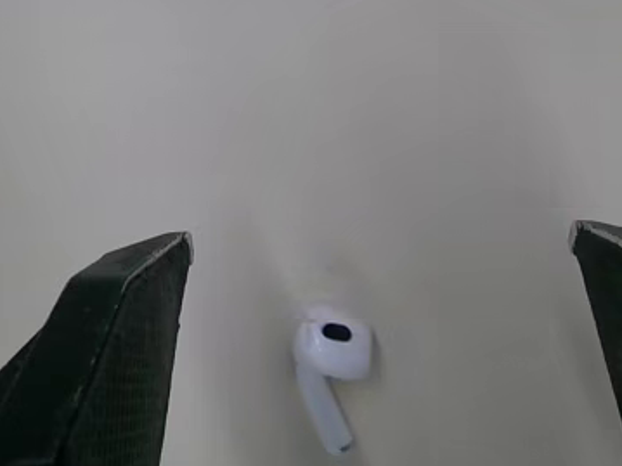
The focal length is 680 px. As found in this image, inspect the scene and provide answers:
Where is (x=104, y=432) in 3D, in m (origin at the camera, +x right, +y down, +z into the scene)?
(-0.020, 0.020, 0.069)

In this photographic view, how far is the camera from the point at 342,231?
15.6cm

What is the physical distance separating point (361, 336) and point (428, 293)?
0.018 metres

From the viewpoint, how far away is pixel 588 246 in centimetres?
10.1

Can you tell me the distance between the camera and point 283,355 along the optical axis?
15.5 centimetres

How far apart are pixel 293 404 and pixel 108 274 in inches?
3.31

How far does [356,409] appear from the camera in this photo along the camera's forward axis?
6.08 inches

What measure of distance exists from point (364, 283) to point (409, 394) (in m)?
0.027

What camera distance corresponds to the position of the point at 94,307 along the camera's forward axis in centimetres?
7.4

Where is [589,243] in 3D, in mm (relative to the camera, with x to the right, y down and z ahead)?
(42, 2, 100)

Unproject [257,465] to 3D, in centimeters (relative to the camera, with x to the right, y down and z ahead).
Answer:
(-1.2, 5.1, 15.3)

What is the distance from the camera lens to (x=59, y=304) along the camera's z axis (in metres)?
0.075

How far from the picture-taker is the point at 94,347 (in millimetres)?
69

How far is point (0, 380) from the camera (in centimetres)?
6.8

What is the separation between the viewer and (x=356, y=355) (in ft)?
0.496
